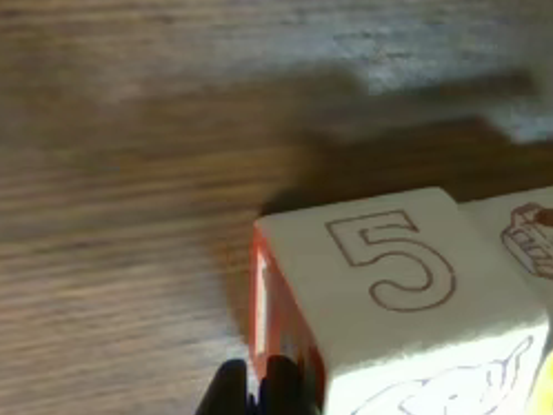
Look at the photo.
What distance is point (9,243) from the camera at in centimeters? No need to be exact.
10

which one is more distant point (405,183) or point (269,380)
point (405,183)

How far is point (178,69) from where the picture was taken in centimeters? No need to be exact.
9

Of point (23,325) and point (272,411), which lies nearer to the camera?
point (272,411)

